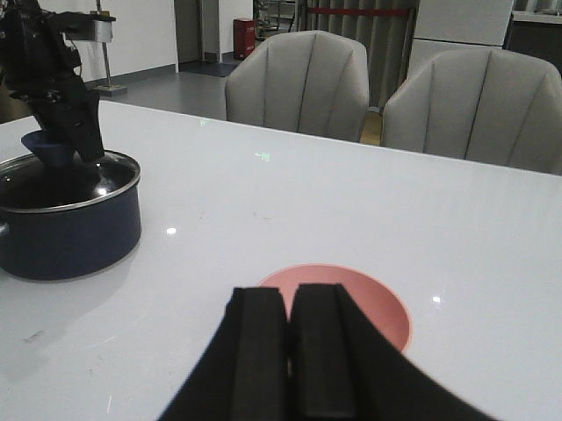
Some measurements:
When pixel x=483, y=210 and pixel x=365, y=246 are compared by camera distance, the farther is pixel x=483, y=210.
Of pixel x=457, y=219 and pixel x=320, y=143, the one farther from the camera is pixel x=320, y=143.
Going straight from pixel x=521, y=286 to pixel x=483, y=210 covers 18.8 centimetres.
